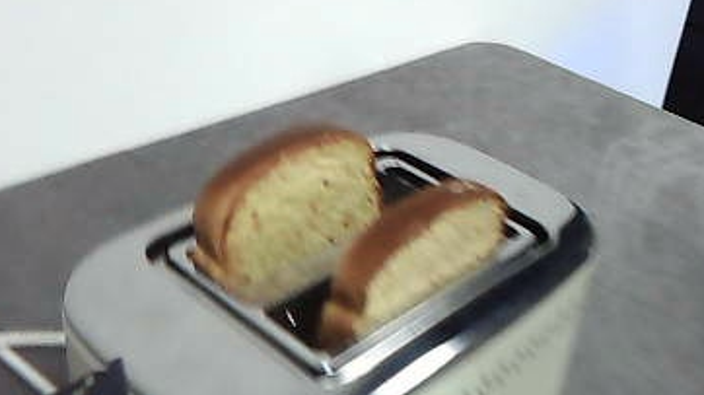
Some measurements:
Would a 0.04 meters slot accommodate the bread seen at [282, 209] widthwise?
No
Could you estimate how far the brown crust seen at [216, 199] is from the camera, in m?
0.389
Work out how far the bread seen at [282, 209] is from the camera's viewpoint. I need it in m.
0.410
